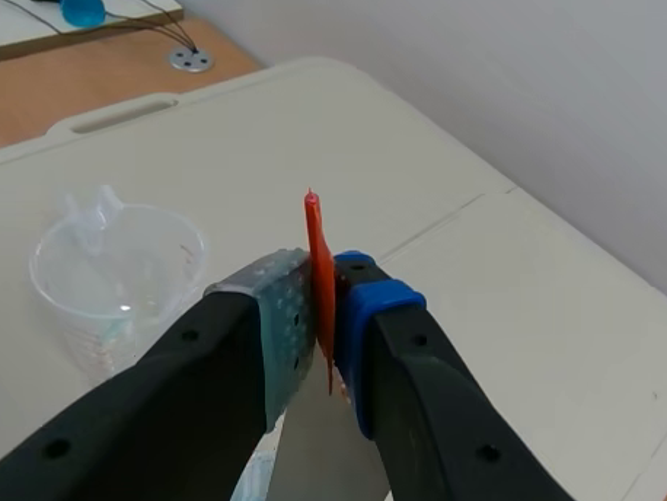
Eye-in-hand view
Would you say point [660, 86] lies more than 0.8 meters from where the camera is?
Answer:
no
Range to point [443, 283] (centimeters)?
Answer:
approx. 48.0 centimeters
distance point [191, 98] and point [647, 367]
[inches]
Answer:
approx. 19.4 inches
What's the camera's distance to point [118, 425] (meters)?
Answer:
approx. 0.069 meters
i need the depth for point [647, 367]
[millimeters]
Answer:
approx. 455 millimeters
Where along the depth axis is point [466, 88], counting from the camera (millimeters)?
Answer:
approx. 743 millimeters
